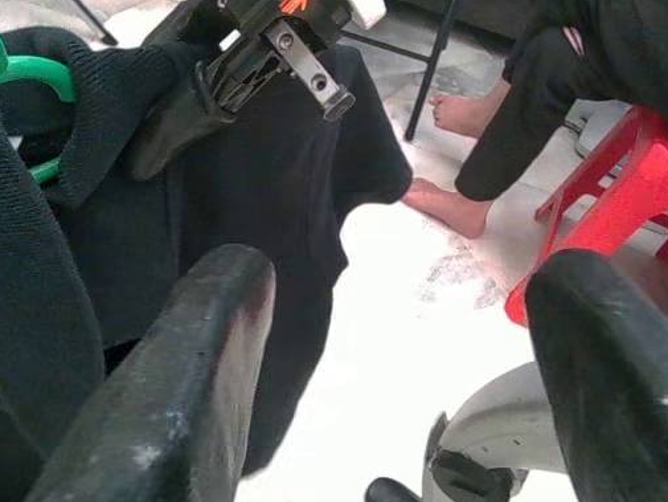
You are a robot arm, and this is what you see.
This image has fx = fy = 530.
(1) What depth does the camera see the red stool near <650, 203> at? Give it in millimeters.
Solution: 777
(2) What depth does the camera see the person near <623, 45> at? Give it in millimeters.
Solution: 736
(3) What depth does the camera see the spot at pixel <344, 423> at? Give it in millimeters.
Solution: 867
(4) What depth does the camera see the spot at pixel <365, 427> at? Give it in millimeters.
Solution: 868
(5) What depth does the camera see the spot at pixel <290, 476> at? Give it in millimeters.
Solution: 810
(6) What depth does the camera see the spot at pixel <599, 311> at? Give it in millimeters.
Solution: 74
